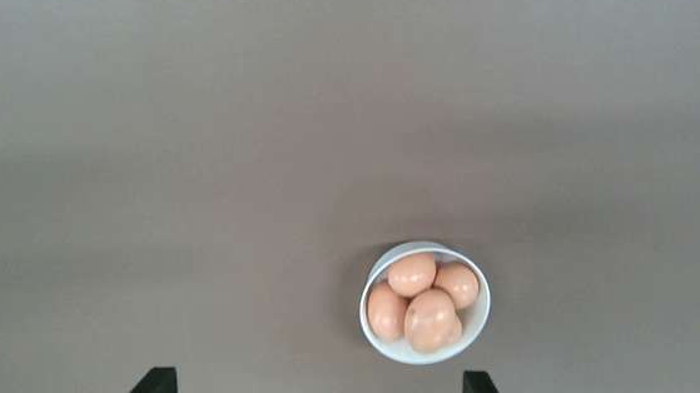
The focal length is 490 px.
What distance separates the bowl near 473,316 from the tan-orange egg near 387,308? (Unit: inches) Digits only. 3.3
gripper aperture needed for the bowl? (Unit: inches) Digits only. 4.5
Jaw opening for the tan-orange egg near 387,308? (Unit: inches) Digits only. 1.4
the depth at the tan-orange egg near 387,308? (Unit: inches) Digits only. 17.1
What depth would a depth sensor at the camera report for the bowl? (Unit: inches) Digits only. 17.8
